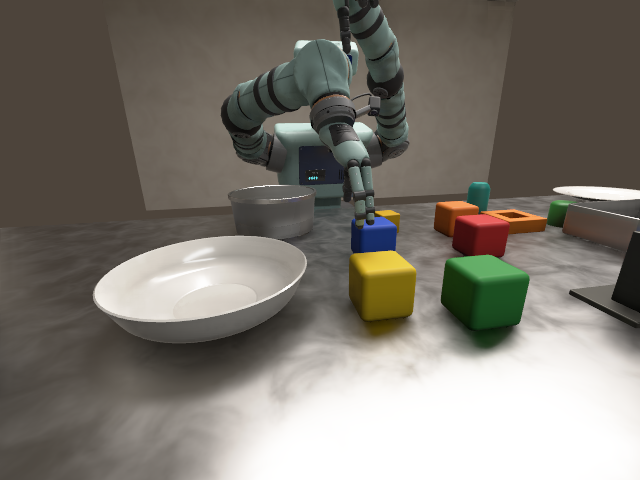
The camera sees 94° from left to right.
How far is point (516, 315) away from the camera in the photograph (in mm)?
332

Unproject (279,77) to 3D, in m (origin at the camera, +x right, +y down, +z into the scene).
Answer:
(-0.062, -0.250, 0.463)

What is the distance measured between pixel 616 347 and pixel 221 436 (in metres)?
0.38

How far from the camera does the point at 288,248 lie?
443 millimetres

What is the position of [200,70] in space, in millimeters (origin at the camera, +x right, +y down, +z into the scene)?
(-1812, -2570, 4564)

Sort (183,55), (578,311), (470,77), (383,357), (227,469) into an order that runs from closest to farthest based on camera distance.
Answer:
(227,469), (383,357), (578,311), (183,55), (470,77)

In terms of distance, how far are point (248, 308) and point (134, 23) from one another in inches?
222.72

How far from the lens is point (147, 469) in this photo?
0.20 m

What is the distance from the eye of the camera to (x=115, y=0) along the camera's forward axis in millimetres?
4137

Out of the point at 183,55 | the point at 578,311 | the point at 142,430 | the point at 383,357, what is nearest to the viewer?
the point at 142,430

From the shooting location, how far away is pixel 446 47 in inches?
199.27

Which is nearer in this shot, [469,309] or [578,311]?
[469,309]

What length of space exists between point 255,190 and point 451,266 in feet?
1.68

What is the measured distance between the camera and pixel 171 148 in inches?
190.16

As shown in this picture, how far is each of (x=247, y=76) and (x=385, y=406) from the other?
5.33 metres

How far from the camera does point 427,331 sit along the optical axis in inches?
13.23

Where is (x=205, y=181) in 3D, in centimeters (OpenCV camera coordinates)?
(-193.0, -98.6, 507.5)

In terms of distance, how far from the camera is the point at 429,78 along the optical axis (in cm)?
517.2

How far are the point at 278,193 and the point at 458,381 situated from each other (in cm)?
52.6

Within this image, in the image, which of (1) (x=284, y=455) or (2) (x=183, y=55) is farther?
(2) (x=183, y=55)

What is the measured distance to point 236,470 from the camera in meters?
0.20

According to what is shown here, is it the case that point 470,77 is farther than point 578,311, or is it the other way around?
point 470,77

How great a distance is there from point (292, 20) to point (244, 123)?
5.04 metres
